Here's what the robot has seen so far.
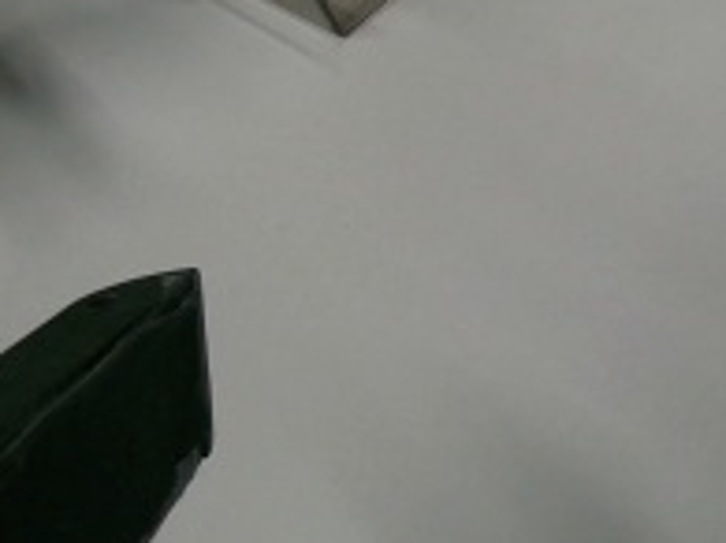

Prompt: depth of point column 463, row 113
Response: 25.8cm.

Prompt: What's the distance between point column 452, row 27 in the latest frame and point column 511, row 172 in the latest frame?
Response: 8.0cm.

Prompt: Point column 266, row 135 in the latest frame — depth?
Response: 29.1cm.

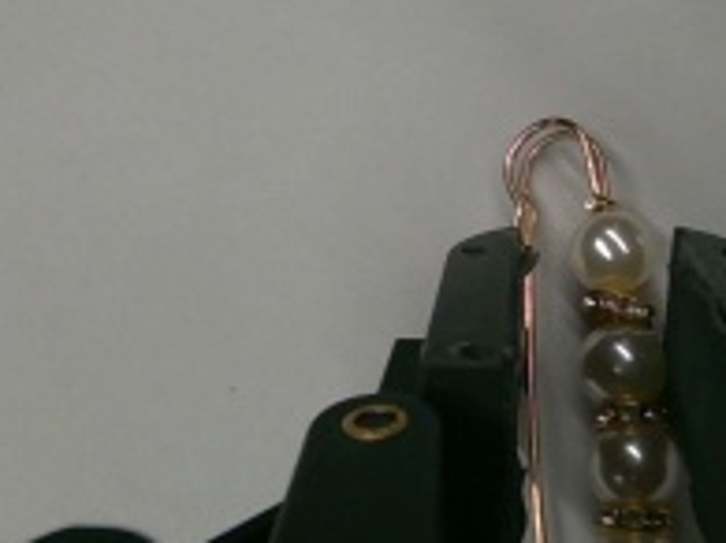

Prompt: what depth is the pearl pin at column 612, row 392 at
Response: 8.4cm.

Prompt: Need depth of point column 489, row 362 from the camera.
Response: 6.9cm.

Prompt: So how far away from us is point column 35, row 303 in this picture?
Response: 13.1cm.

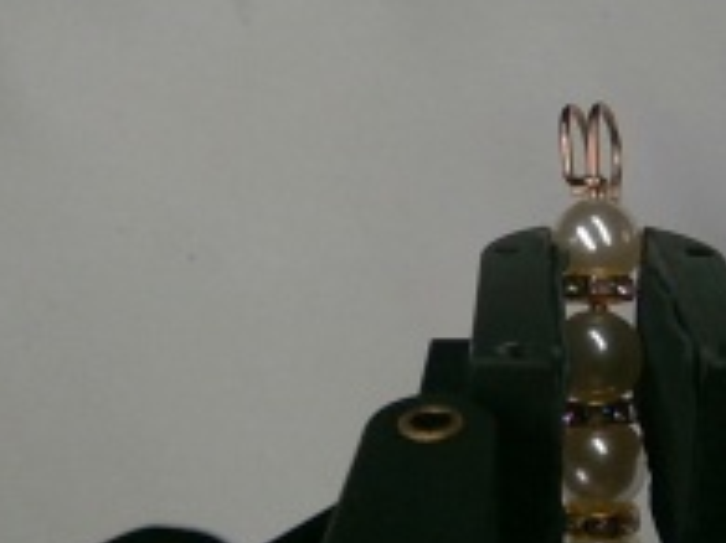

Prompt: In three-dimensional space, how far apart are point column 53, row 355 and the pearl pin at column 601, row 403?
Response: 16.8cm.

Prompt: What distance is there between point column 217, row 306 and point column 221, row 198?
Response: 3.0cm.

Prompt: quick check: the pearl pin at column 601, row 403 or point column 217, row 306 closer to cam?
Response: The pearl pin at column 601, row 403.

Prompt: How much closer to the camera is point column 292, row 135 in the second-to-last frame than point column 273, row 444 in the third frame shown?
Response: 6.5cm.

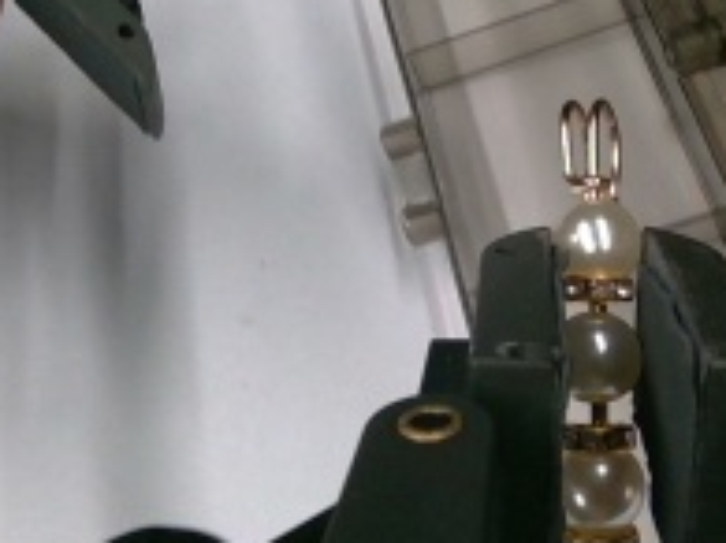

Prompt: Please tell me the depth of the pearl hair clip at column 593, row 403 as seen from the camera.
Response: 8.8cm.

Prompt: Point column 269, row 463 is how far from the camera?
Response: 21.0cm.

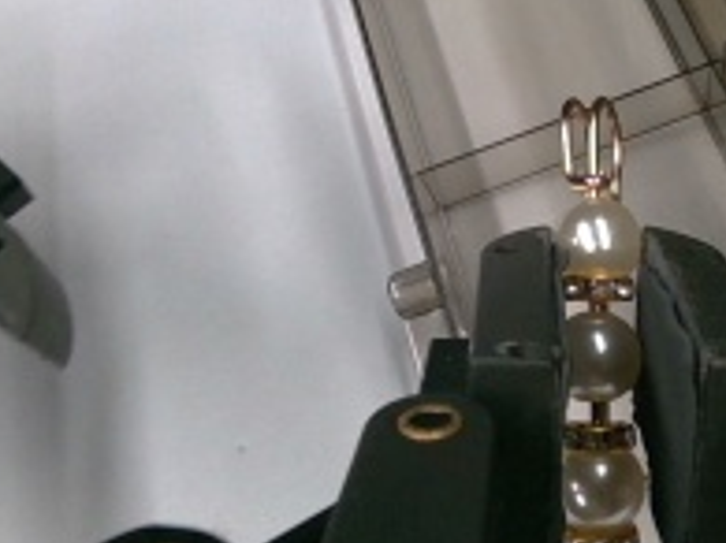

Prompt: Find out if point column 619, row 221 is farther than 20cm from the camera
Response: Nope.

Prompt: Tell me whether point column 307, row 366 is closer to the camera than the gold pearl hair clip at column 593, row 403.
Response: Nope.

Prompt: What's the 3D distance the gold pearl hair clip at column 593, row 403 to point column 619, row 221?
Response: 2.0cm.

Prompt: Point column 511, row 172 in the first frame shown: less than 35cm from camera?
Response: Yep.

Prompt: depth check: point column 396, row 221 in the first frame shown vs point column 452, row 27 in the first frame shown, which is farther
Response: Point column 452, row 27 in the first frame shown.

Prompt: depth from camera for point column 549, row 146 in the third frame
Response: 19.7cm.

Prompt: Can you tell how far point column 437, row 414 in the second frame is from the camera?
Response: 6.8cm.

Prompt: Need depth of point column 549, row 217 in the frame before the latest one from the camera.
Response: 21.1cm.

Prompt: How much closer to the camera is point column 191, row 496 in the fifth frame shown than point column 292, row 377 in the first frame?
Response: 4.2cm.

